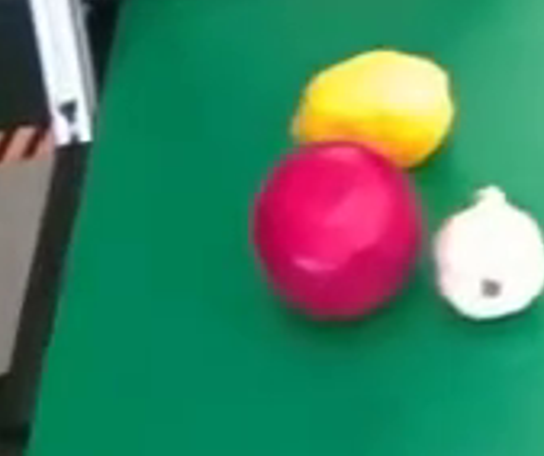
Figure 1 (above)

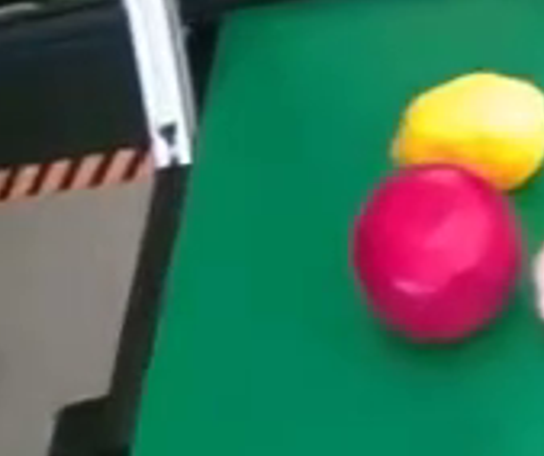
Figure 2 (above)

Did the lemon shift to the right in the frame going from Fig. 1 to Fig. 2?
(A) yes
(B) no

A

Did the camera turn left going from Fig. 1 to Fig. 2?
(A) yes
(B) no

A

